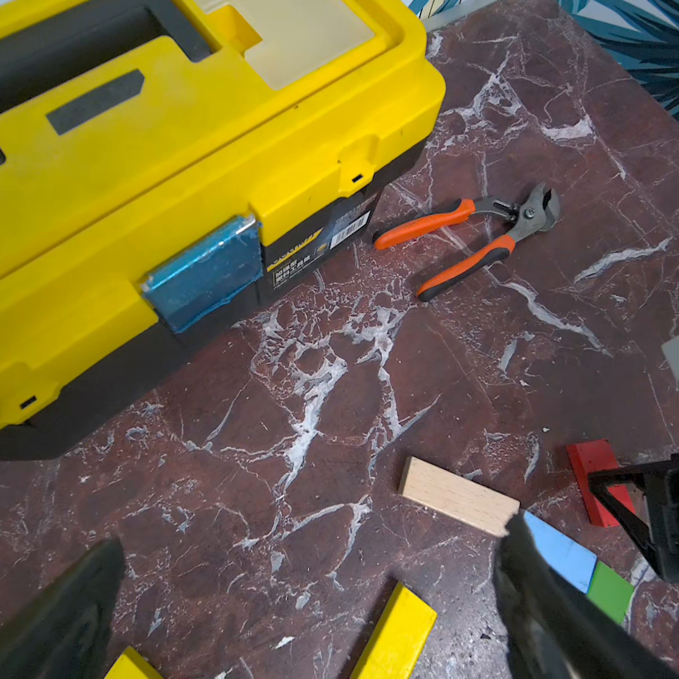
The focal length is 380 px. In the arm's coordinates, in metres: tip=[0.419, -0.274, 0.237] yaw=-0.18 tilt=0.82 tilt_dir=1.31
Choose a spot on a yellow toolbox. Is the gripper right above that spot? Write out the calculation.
Yellow toolbox: pixel (71, 180)
Going straight down, the gripper lands at: (282, 507)
Gap right in the image ≈ -0.099 m
Gap up in the image ≈ 0.133 m
Image right, in the arm's axes = (cos(yaw), sin(yaw)) = (cos(-0.18), sin(-0.18)) = (0.984, -0.179)
Image up, in the arm's axes = (-sin(yaw), cos(yaw)) = (0.179, 0.984)
Move = gap right · image right + gap up · image up = -0.099 · (0.984, -0.179) + 0.133 · (0.179, 0.984) = (-0.074, 0.149) m
Target = tip + move = (0.419, -0.274) + (-0.074, 0.149) = (0.345, -0.125) m
Length of the move = √((-0.074)² + 0.149²) = 0.166 m
Lined up (within 0.02 m)? 0.166 ≥ 0.02, so no
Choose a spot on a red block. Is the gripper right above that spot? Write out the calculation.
Red block: pixel (592, 456)
Going straight down, the gripper lands at: (282, 507)
Gap right in the image ≈ 0.254 m
Gap up in the image ≈ 0.036 m
Image right, in the arm's axes = (cos(yaw), sin(yaw)) = (cos(-0.18), sin(-0.18)) = (0.984, -0.179)
Image up, in the arm's axes = (-sin(yaw), cos(yaw)) = (0.179, 0.984)
Move = gap right · image right + gap up · image up = 0.254 · (0.984, -0.179) + 0.036 · (0.179, 0.984) = (0.256, -0.010) m
Target = tip + move = (0.419, -0.274) + (0.256, -0.010) = (0.675, -0.284) m
Length of the move = √(0.256² + (-0.010)²) = 0.256 m
Lined up (within 0.02 m)? 0.256 ≥ 0.02, so no
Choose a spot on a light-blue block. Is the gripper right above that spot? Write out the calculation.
Light-blue block: pixel (565, 555)
Going straight down, the gripper lands at: (282, 507)
Gap right in the image ≈ 0.215 m
Gap up in the image ≈ -0.032 m
Image right, in the arm's axes = (cos(yaw), sin(yaw)) = (cos(-0.18), sin(-0.18)) = (0.984, -0.179)
Image up, in the arm's axes = (-sin(yaw), cos(yaw)) = (0.179, 0.984)
Move = gap right · image right + gap up · image up = 0.215 · (0.984, -0.179) + (-0.032) · (0.179, 0.984) = (0.206, -0.070) m
Target = tip + move = (0.419, -0.274) + (0.206, -0.070) = (0.625, -0.344) m
Length of the move = √(0.206² + (-0.070)²) = 0.218 m
Lined up (within 0.02 m)? 0.218 ≥ 0.02, so no
